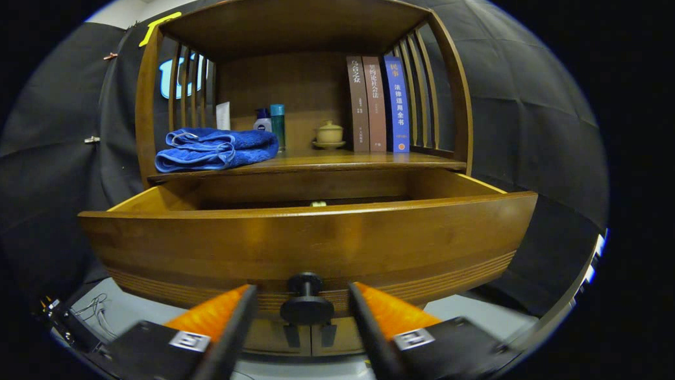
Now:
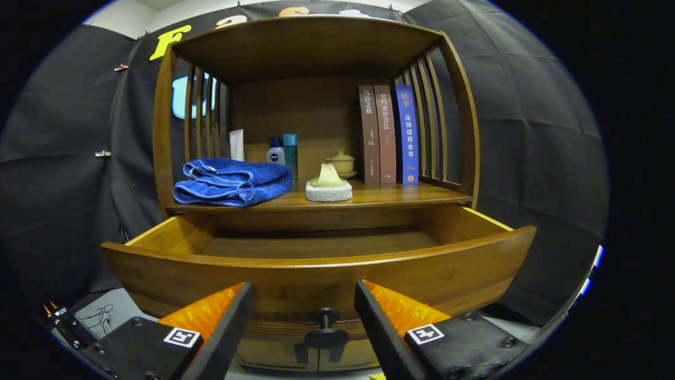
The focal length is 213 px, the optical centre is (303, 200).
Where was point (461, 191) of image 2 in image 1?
[455, 158]
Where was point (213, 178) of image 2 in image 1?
[195, 144]
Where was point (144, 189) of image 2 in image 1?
[133, 171]
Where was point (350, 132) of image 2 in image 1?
[339, 105]
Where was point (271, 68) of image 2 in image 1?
[258, 43]
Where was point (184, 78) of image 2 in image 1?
[170, 57]
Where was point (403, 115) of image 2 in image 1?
[392, 85]
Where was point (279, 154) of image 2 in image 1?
[266, 125]
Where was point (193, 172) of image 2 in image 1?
[175, 141]
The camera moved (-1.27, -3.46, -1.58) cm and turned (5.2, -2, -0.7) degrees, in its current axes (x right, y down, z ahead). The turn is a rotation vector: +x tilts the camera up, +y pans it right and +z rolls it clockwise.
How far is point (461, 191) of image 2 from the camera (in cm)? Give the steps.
Match in image 1: (455, 158)
Lens distortion: too large to triangulate
Depth ≈ 30.5 cm
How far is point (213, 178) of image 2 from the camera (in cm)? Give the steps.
Match in image 1: (195, 144)
Lens distortion: too large to triangulate
Depth ≈ 34.5 cm
